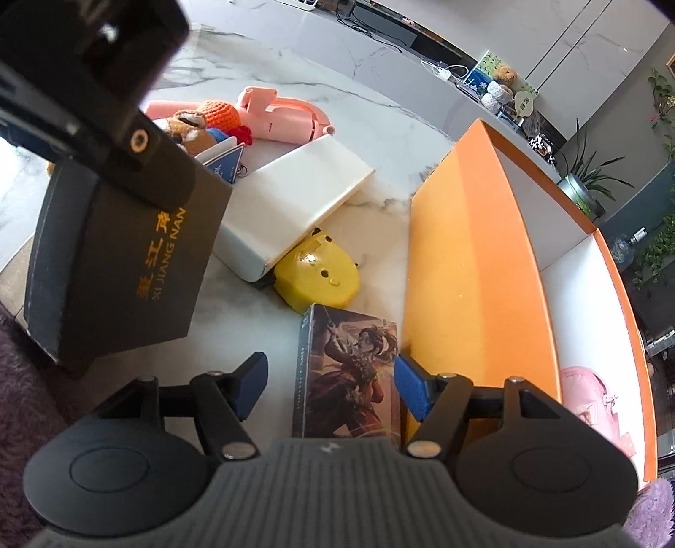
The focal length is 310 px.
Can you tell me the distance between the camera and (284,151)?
281 millimetres

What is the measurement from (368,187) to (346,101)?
193 millimetres

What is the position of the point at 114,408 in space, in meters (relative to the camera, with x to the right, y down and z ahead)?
(-0.057, 0.032, 0.065)

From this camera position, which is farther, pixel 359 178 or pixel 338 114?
pixel 338 114

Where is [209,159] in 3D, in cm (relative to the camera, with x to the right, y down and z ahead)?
(-7.0, -7.3, 16.4)

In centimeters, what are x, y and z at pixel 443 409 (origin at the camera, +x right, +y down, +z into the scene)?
(2.8, 3.2, 7.3)

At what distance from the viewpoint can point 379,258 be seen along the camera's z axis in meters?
0.261

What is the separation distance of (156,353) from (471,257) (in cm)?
19.4

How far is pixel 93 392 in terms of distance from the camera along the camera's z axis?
12.6cm

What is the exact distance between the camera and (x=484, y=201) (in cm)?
19.1

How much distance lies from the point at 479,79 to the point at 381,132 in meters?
1.571

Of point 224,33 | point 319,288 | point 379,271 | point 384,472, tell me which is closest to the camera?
point 384,472

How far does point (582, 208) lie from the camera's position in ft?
4.108

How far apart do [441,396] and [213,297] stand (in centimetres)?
14.8

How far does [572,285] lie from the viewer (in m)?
0.299

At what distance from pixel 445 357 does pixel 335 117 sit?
32.1cm

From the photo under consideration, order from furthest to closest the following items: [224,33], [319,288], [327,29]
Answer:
1. [327,29]
2. [224,33]
3. [319,288]

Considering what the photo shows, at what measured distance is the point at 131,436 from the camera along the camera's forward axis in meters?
0.053

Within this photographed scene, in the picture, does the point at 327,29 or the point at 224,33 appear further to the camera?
the point at 327,29

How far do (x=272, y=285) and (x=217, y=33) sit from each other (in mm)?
511

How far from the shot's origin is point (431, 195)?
0.919ft

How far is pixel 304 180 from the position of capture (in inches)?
8.94
